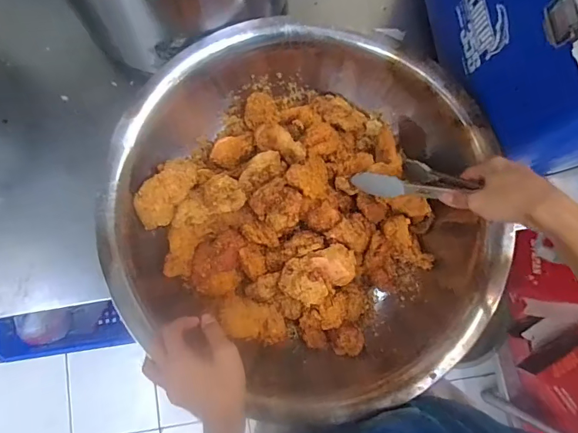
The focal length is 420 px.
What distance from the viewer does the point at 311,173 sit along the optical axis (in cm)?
64.5

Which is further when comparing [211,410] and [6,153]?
[6,153]

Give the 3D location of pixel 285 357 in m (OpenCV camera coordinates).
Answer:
(-0.008, 0.222, 0.654)

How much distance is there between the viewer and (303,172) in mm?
640

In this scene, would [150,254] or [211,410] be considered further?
[150,254]

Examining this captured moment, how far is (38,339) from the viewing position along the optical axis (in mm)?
1127

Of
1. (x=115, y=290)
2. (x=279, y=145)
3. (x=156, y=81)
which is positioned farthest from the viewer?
(x=279, y=145)

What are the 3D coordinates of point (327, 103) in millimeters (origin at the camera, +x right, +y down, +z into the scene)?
(61, -188, 691)

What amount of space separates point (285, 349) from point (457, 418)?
0.843ft

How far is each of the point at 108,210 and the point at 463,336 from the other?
19.84 inches

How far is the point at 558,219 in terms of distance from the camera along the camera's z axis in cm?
41.6

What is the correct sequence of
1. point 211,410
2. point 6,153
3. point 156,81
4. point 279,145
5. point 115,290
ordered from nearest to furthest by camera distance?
point 211,410 < point 115,290 < point 156,81 < point 279,145 < point 6,153

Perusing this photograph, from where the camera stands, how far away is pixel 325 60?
29.30 inches

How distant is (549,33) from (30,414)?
1.882m

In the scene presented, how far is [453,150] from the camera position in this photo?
0.623 m

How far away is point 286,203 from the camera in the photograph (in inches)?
24.79

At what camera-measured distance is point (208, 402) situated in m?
0.472

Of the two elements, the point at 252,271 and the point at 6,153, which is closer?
the point at 252,271

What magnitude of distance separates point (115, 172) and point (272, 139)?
242 millimetres

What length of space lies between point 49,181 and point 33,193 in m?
0.034

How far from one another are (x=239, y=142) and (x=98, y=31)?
0.285 meters

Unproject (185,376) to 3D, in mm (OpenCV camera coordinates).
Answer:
(-125, 191, 491)

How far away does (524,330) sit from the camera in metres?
1.292
